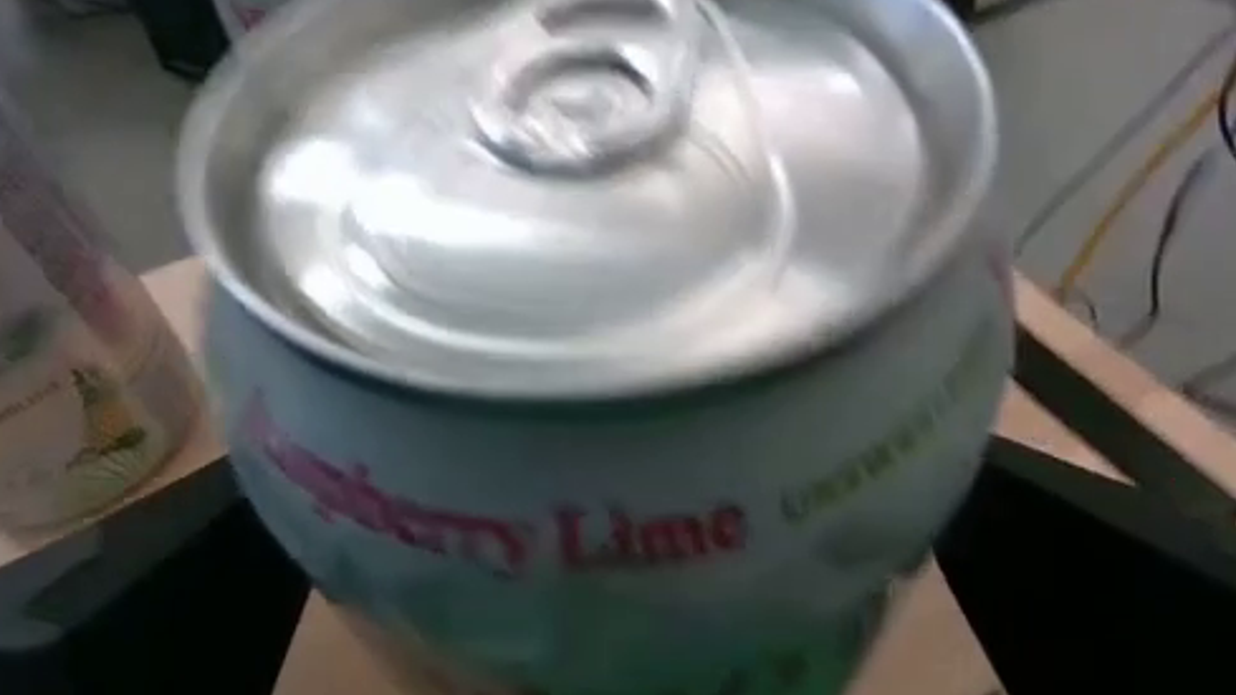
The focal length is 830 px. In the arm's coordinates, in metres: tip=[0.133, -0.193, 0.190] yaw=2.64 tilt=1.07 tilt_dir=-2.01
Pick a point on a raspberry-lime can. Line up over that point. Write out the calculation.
Raspberry-lime can: pixel (607, 324)
Where the gripper would land: (645, 465)
Gap right in the picture ~ -0.002 m
Gap up in the picture ~ -0.017 m, after correcting for the viewing angle (in raw pixels, the point is above the landing spot)
Picture right, in the arm's axes = (cos(yaw), sin(yaw)) = (cos(2.64), sin(2.64)) = (-0.877, 0.481)
Picture up, in the arm's axes = (-sin(yaw), cos(yaw)) = (-0.481, -0.877)
Move = gap right * picture right + gap up * picture up = -0.002 * (-0.877, 0.481) + (-0.017) * (-0.481, -0.877) = (0.010, 0.014) m
Goal = tip + move = (0.133, -0.193) + (0.010, 0.014) = (0.143, -0.179) m
Distance to move = sqrt(0.010**2 + 0.014**2) = 0.017 m
Lined up already (within 0.02 m)? 0.017 < 0.02, so yes
